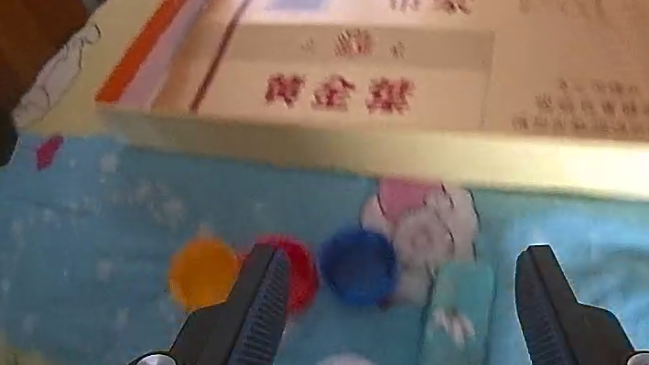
If the orange cap @ x=203, y=270 and the blue cap @ x=359, y=265 swapped places, which one would move leftward in the picture, the blue cap @ x=359, y=265 or the orange cap @ x=203, y=270?
The blue cap
A tight bounding box around the orange cap @ x=203, y=270 must grow to also include the blue cap @ x=359, y=265. Which side edge has to be pushed outward, the right or left one?
Right
